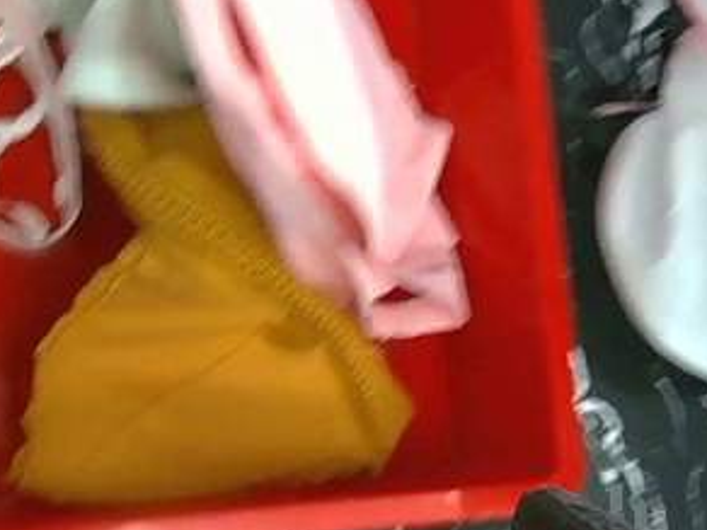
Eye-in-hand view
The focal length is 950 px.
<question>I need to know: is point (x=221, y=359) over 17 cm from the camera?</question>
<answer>Yes.</answer>
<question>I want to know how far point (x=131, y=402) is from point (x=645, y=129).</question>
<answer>Roughly 29.4 cm.</answer>
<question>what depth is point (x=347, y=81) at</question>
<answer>Roughly 35.3 cm from the viewpoint.</answer>
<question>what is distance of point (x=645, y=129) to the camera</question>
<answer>50.1 cm, roughly.</answer>
